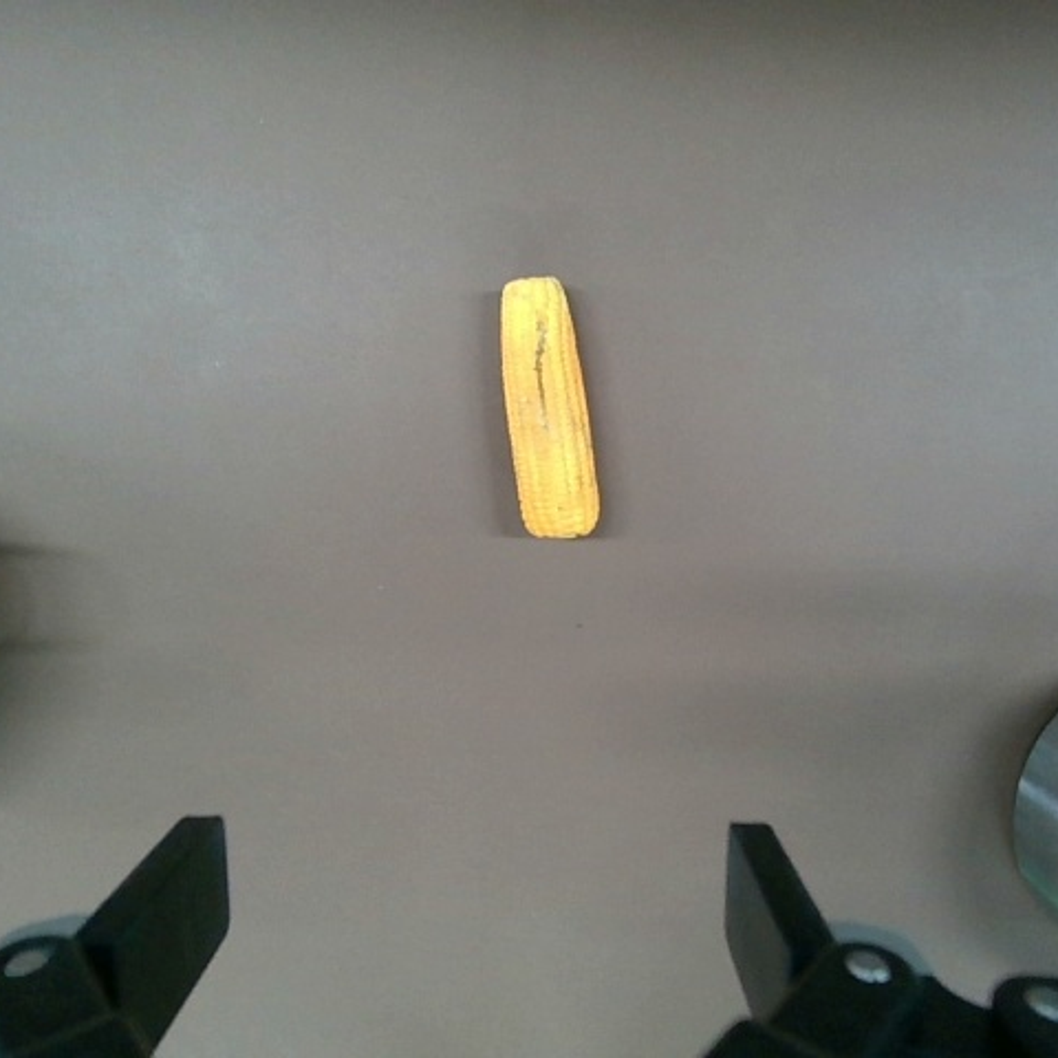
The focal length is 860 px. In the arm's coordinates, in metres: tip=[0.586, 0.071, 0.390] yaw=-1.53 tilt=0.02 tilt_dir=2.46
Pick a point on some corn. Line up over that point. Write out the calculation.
Corn: pixel (543, 380)
Going straight down, the gripper lands at: (526, 545)
Error right in the picture ~ 0.012 m
Error up in the picture ~ 0.104 m
Picture right, in the arm's axes = (cos(yaw), sin(yaw)) = (cos(-1.53), sin(-1.53)) = (0.041, -0.999)
Picture up, in the arm's axes = (-sin(yaw), cos(yaw)) = (0.999, 0.041)
Move = error right * picture right + error up * picture up = 0.012 * (0.041, -0.999) + 0.104 * (0.999, 0.041) = (0.104, -0.008) m
Goal = tip + move = (0.586, 0.071) + (0.104, -0.008) = (0.690, 0.063) m
Distance to move = sqrt(0.104**2 + (-0.008)**2) = 0.104 m
Lined up before moving (within 0.02 m)? 0.104 >= 0.02, so no
